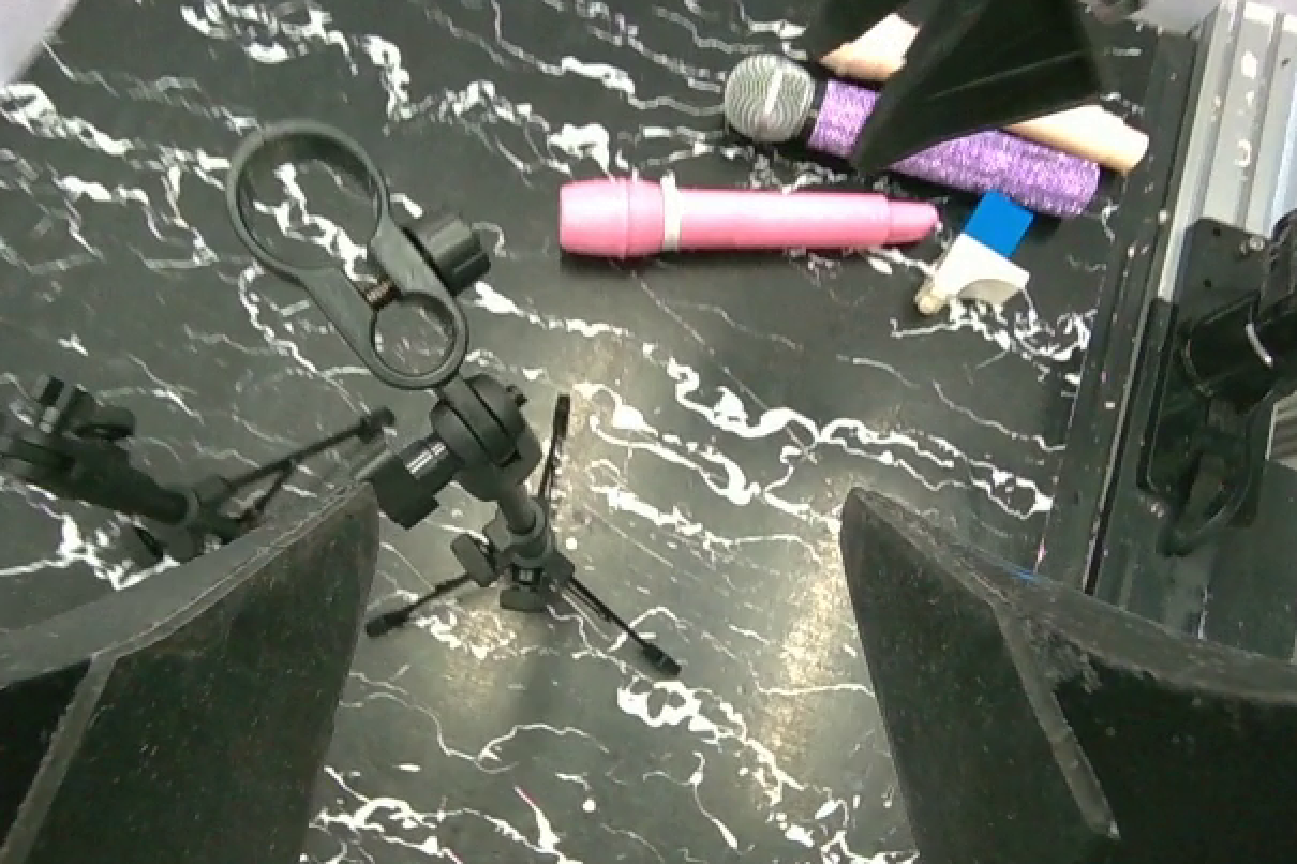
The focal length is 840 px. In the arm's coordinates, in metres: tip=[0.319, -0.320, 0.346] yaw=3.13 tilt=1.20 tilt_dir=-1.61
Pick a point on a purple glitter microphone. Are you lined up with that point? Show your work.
Purple glitter microphone: pixel (770, 88)
Spot straight below the gripper: (571, 630)
Gap right in the picture: about 0.113 m
Gap up in the picture: about 0.318 m
Picture right, in the arm's axes = (cos(yaw), sin(yaw)) = (cos(3.13), sin(3.13)) = (-1.000, 0.012)
Picture up, in the arm's axes = (-sin(yaw), cos(yaw)) = (-0.012, -1.000)
Move = gap right * picture right + gap up * picture up = 0.113 * (-1.000, 0.012) + 0.318 * (-0.012, -1.000) = (-0.117, -0.317) m
Target = tip + move = (0.319, -0.320) + (-0.117, -0.317) = (0.202, -0.637) m
Length of the move = sqrt((-0.117)^2 + (-0.317)^2) = 0.338 m
Lined up (within 0.02 m)? 0.338 >= 0.02, so no
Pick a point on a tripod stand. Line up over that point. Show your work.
Tripod stand: pixel (65, 447)
Spot straight below the gripper: (571, 630)
Gap right in the picture: about -0.177 m
Gap up in the picture: about 0.046 m
Picture right, in the arm's axes = (cos(yaw), sin(yaw)) = (cos(3.13), sin(3.13)) = (-1.000, 0.012)
Picture up, in the arm's axes = (-sin(yaw), cos(yaw)) = (-0.012, -1.000)
Move = gap right * picture right + gap up * picture up = -0.177 * (-1.000, 0.012) + 0.046 * (-0.012, -1.000) = (0.176, -0.048) m
Target = tip + move = (0.319, -0.320) + (0.176, -0.048) = (0.495, -0.368) m
Length of the move = sqrt(0.176^2 + (-0.048)^2) = 0.182 m
Lined up before the move (within 0.02 m)? 0.182 >= 0.02, so no
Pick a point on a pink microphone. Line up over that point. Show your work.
Pink microphone: pixel (618, 217)
Spot straight below the gripper: (571, 630)
Gap right in the picture: about 0.021 m
Gap up in the picture: about 0.231 m
Picture right, in the arm's axes = (cos(yaw), sin(yaw)) = (cos(3.13), sin(3.13)) = (-1.000, 0.012)
Picture up, in the arm's axes = (-sin(yaw), cos(yaw)) = (-0.012, -1.000)
Move = gap right * picture right + gap up * picture up = 0.021 * (-1.000, 0.012) + 0.231 * (-0.012, -1.000) = (-0.024, -0.231) m
Target = tip + move = (0.319, -0.320) + (-0.024, -0.231) = (0.295, -0.551) m
Length of the move = sqrt((-0.024)^2 + (-0.231)^2) = 0.232 m
Lined up before the move (within 0.02 m)? 0.232 >= 0.02, so no
